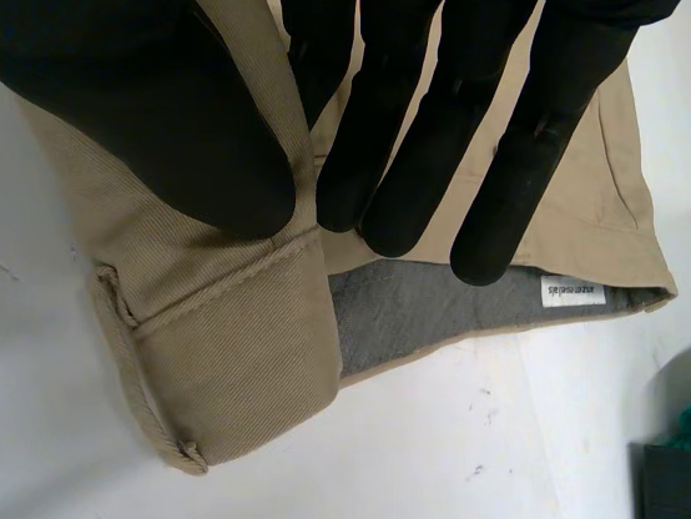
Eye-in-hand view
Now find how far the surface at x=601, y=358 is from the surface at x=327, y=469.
8.3 inches
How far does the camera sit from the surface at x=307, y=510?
6.4 inches
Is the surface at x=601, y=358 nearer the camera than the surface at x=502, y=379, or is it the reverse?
The surface at x=502, y=379
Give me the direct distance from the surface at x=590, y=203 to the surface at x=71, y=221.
11.8 inches
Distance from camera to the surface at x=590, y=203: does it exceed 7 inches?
Yes
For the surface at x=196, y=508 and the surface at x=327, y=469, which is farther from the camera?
The surface at x=327, y=469
